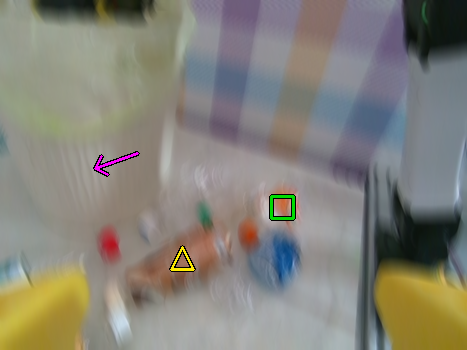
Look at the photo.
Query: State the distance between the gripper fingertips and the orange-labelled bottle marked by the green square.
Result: 381 mm
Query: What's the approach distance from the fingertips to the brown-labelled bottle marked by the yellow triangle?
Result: 207 mm
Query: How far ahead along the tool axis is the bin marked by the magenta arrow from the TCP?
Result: 254 mm
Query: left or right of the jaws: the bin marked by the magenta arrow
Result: left
